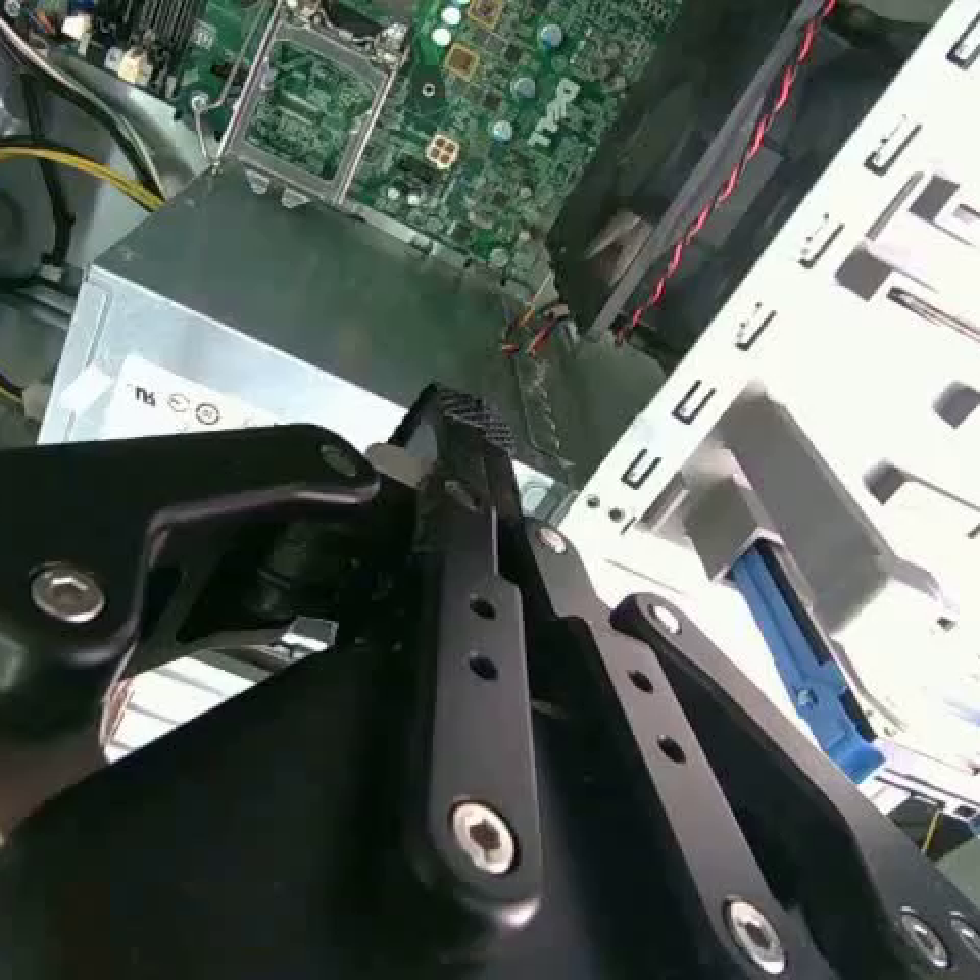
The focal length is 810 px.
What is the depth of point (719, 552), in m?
0.39
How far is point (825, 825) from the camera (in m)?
0.09
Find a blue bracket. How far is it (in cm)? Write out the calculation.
Location: (815, 682)
Opposite edges: (783, 676), (827, 653)
Size in the image = √((827 - 783)² + (676 - 653)²) = 50 px
Physical size ≈ 1.9 cm
Depth = focal length × physical size / size in the image = 810 × 1.9 / 50 = 30.8 cm
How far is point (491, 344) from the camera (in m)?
0.29
